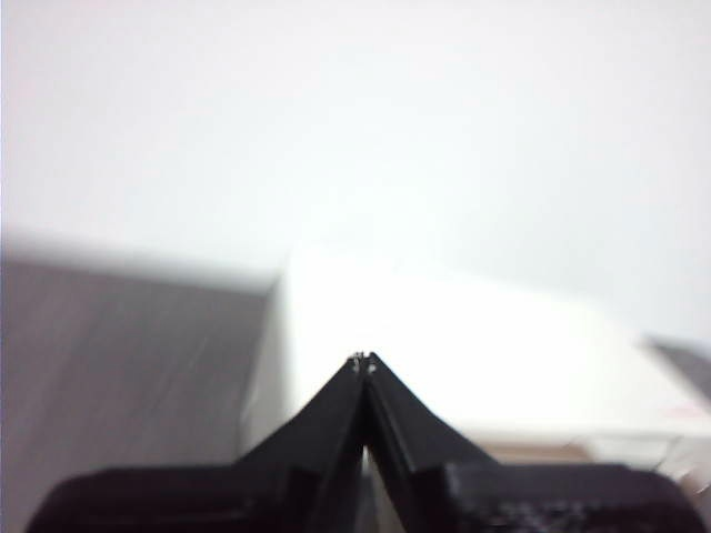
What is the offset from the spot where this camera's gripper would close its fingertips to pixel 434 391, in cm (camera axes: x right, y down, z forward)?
(4.7, 5.4, 21.7)

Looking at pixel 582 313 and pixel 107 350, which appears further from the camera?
pixel 107 350

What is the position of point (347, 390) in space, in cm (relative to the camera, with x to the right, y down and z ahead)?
(-0.4, 2.6, 10.6)

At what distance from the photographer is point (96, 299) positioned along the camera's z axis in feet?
2.101

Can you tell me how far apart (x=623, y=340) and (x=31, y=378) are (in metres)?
0.584

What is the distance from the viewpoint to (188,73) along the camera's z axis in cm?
66.1

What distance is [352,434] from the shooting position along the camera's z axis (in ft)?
0.327

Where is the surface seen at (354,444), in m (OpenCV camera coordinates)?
(-0.002, 0.037, 0.104)

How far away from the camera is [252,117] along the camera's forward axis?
702 millimetres

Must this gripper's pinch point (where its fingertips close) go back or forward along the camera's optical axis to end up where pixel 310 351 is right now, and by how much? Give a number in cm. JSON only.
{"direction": "forward", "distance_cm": 22.3}

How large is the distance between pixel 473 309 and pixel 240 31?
0.466 metres

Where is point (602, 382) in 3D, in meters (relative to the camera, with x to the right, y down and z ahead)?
(0.193, 0.094, 0.410)

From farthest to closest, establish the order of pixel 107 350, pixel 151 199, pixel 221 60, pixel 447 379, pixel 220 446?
pixel 151 199
pixel 221 60
pixel 107 350
pixel 220 446
pixel 447 379

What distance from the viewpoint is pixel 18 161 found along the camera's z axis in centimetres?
67.2

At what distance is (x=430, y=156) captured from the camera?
0.774 meters

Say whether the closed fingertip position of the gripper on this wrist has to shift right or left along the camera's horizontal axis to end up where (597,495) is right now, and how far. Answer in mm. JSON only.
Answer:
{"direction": "right", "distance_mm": 23}

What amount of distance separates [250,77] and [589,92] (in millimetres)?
500

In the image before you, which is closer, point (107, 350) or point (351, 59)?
point (107, 350)

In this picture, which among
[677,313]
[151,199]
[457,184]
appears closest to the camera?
[151,199]

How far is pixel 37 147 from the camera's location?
66.9 cm

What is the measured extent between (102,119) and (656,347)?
1.024 metres

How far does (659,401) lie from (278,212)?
1.822 ft

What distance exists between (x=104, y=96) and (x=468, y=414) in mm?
608

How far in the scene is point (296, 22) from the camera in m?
0.655

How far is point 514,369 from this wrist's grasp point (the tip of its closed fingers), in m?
0.297

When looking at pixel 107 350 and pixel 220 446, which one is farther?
pixel 107 350

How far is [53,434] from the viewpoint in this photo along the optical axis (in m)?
0.455
